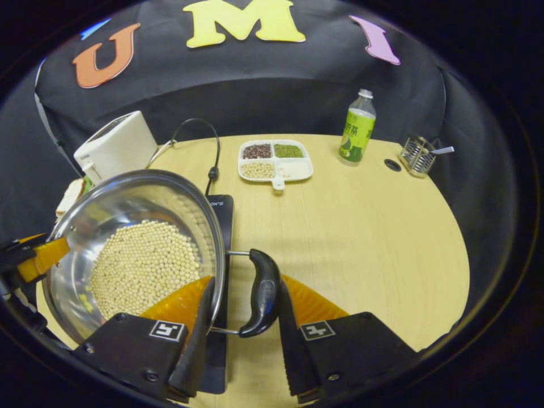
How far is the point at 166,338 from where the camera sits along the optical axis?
0.046m

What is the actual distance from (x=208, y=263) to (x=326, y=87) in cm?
64.0

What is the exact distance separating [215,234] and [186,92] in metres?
0.541

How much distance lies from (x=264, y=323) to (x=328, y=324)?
0.050m

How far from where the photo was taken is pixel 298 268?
0.833 feet

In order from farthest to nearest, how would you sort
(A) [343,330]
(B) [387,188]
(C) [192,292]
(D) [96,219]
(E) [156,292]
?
(B) [387,188]
(D) [96,219]
(E) [156,292]
(C) [192,292]
(A) [343,330]

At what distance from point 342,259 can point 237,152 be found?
36.4 centimetres

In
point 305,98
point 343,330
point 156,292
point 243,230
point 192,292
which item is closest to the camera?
point 343,330

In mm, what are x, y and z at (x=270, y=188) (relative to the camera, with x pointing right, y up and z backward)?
(-3, 34, -360)

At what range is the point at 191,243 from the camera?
18.3 cm

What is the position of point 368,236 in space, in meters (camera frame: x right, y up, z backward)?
(0.173, -0.063, -0.287)

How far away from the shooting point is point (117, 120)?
325 mm

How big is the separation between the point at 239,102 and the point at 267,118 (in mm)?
110

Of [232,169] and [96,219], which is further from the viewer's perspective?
[232,169]

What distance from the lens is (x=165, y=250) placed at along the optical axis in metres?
0.176

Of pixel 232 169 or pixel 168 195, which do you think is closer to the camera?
pixel 168 195

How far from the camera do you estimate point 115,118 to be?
15.33 inches

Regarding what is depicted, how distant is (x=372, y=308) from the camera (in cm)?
20.2

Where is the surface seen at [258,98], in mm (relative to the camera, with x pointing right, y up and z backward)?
(-26, 377, -482)

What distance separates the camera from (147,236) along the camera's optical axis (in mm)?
183

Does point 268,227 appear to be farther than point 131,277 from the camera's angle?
Yes

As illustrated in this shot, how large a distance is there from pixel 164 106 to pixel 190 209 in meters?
0.512

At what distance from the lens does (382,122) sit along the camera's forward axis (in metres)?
0.573
